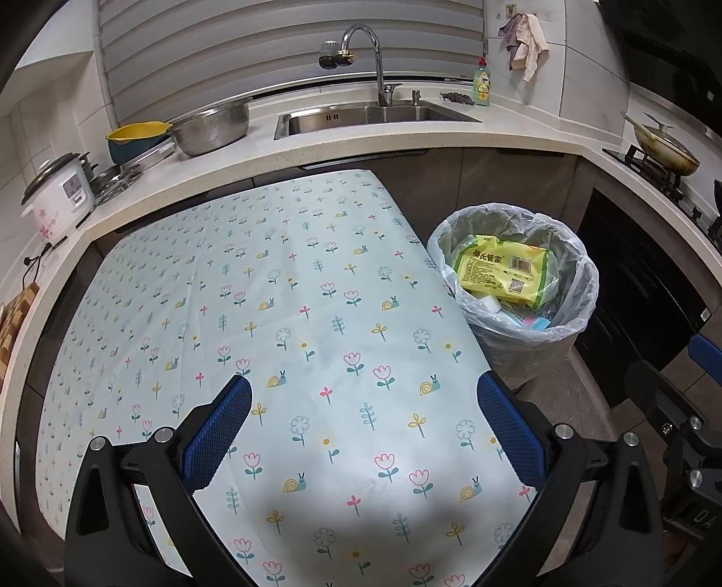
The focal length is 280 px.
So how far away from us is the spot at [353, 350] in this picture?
Approximately 25.7 cm.

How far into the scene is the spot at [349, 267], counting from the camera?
Approximately 33.6 cm.

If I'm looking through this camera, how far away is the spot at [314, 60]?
Approximately 79.5 cm.

